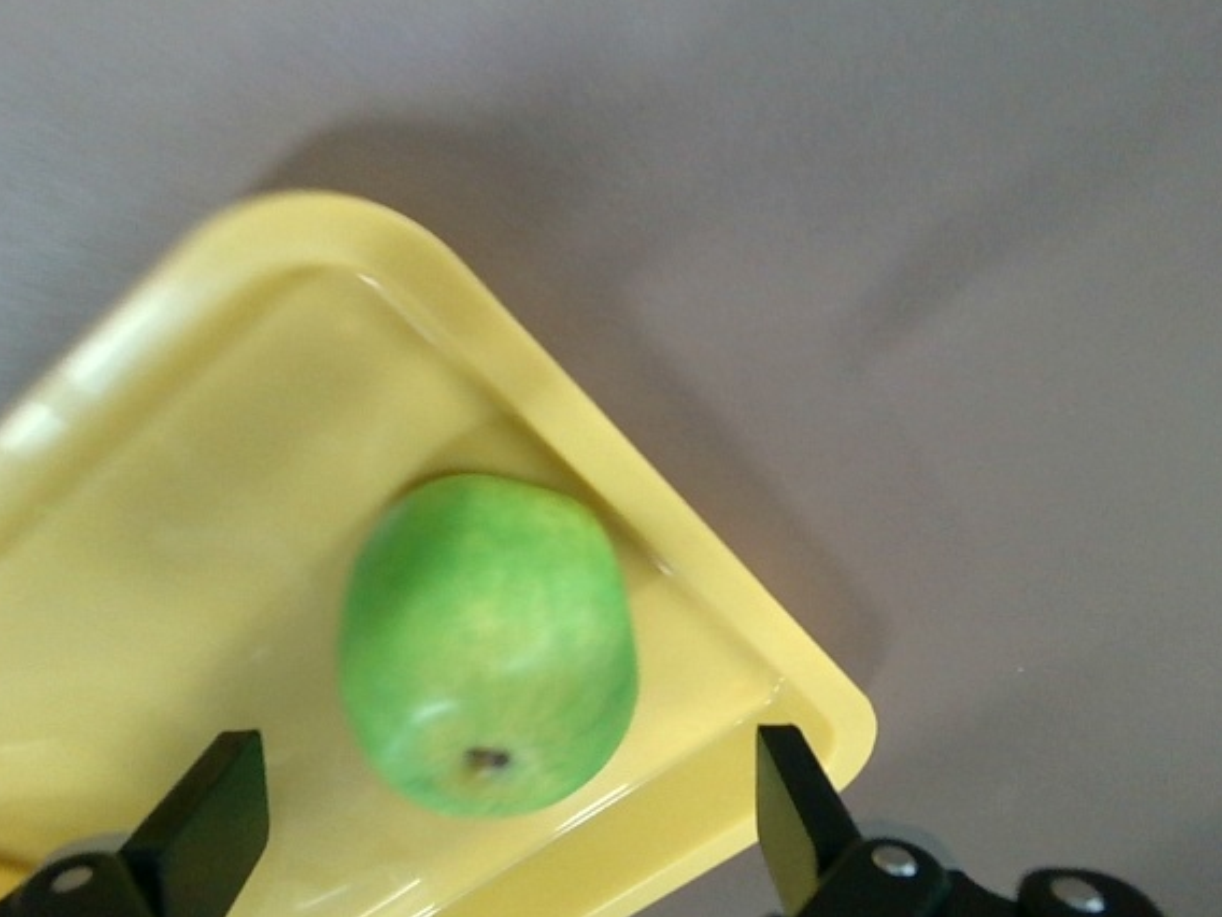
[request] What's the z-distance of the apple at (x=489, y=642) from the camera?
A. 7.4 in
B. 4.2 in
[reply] A
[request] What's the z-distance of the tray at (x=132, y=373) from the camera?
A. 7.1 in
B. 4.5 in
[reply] A
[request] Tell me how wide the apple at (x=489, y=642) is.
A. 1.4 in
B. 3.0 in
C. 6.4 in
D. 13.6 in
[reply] B
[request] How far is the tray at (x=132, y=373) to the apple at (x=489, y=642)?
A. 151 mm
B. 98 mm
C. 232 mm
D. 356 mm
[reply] B
